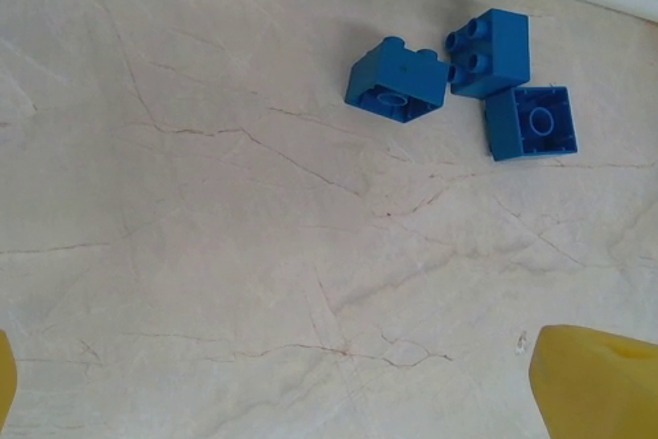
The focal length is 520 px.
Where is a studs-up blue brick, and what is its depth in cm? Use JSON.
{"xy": [397, 83], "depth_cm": 20.9}
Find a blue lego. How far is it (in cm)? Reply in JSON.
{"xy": [529, 118], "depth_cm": 23.4}
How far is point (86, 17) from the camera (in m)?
0.212
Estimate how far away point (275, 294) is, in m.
0.213
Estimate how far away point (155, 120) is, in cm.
21.2
